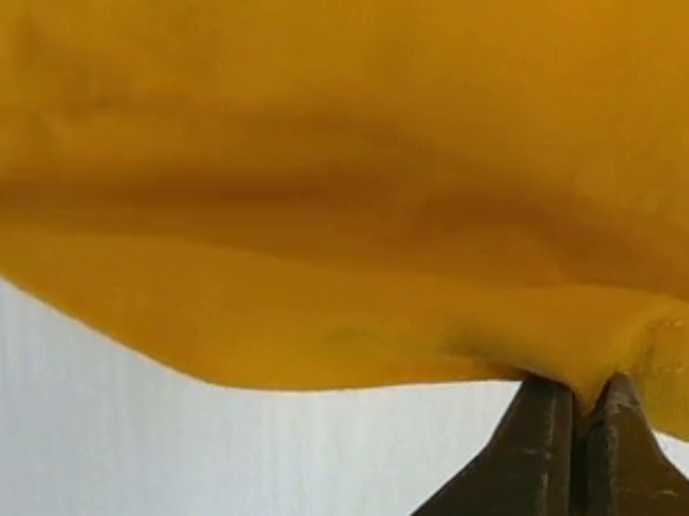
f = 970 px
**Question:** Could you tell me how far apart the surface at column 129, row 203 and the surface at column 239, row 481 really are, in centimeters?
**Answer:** 7.2 cm

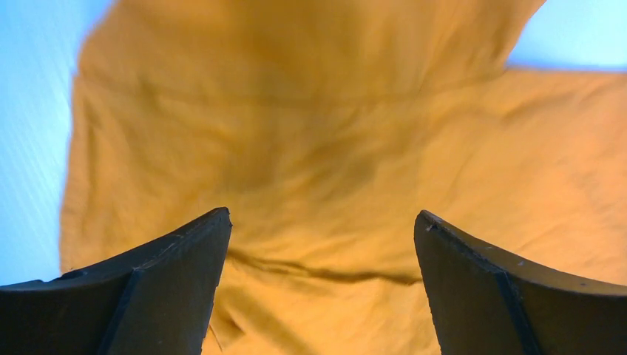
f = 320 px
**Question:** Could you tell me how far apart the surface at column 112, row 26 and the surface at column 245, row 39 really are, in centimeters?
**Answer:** 5.4 cm

